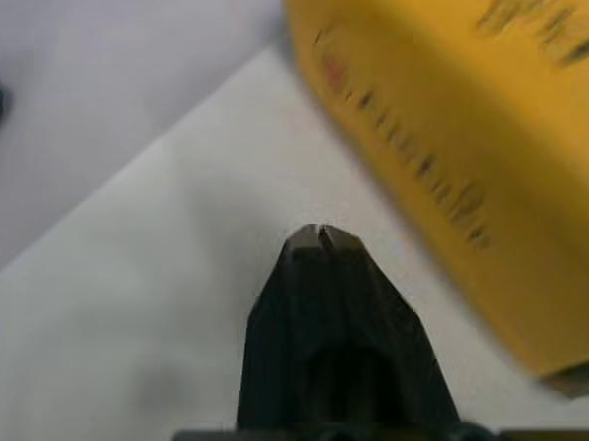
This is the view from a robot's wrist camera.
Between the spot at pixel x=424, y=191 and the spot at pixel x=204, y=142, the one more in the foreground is the spot at pixel x=424, y=191.
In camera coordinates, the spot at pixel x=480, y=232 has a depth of 102 millimetres.
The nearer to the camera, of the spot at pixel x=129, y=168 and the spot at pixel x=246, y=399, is the spot at pixel x=246, y=399.
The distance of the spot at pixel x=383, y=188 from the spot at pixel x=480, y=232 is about 48 millimetres.
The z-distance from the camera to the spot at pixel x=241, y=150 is 165 millimetres.
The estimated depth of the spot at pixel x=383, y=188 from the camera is 145 millimetres.
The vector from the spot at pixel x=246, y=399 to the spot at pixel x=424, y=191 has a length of 81 millimetres.
